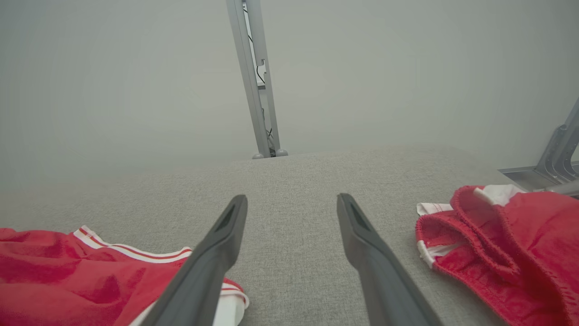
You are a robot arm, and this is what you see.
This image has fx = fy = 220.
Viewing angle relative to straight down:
64 degrees
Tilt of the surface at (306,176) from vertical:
90 degrees
